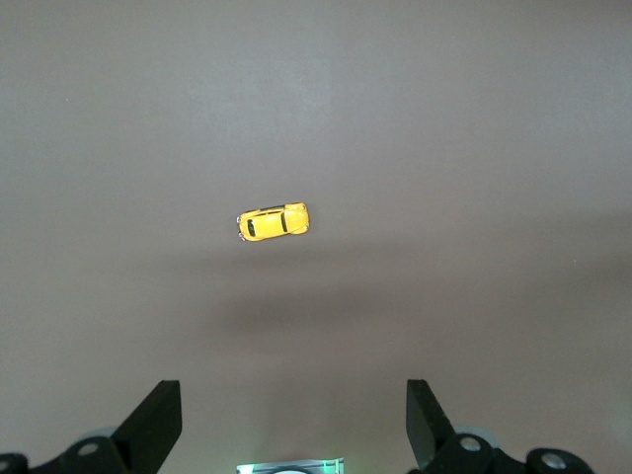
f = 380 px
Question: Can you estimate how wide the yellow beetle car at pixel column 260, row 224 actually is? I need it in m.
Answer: Approx. 0.043 m

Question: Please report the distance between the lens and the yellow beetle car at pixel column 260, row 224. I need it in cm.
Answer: Approx. 57.1 cm

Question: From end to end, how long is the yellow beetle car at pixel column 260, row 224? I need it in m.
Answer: Approx. 0.106 m

